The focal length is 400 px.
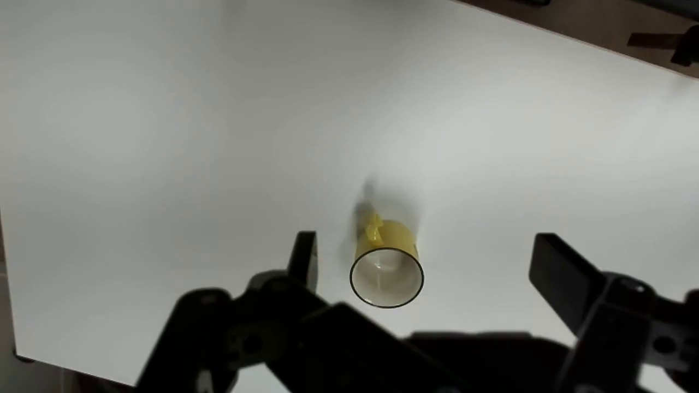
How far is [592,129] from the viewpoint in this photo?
50.6 centimetres

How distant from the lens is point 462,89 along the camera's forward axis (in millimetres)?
497

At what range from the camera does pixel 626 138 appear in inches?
20.00

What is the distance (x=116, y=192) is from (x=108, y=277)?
0.170m

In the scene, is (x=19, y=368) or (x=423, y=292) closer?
(x=423, y=292)

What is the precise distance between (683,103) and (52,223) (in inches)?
35.43

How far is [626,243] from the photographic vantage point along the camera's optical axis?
0.573 metres

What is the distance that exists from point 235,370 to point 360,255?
408 millimetres

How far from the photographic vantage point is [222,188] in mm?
582

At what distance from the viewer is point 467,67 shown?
19.10 inches

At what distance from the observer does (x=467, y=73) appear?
0.488 m

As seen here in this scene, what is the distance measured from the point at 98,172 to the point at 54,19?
0.670 feet

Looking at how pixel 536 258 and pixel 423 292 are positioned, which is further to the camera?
pixel 423 292

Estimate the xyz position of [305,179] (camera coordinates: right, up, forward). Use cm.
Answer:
(-6.5, 2.7, 56.6)

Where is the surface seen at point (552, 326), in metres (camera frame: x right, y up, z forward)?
(0.324, -0.207, 0.647)

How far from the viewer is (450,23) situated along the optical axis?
1.528ft

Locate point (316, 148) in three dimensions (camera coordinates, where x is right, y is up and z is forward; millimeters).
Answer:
(-47, 68, 544)

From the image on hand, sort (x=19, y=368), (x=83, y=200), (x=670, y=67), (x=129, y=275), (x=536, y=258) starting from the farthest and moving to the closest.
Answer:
(x=19, y=368)
(x=129, y=275)
(x=83, y=200)
(x=670, y=67)
(x=536, y=258)

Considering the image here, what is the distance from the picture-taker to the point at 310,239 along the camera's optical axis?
0.490 feet

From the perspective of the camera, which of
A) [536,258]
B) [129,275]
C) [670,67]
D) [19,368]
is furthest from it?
[19,368]

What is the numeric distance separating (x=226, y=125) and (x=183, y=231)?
0.636 ft

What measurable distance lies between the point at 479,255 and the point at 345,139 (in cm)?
26.7

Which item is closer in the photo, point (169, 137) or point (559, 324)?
point (169, 137)
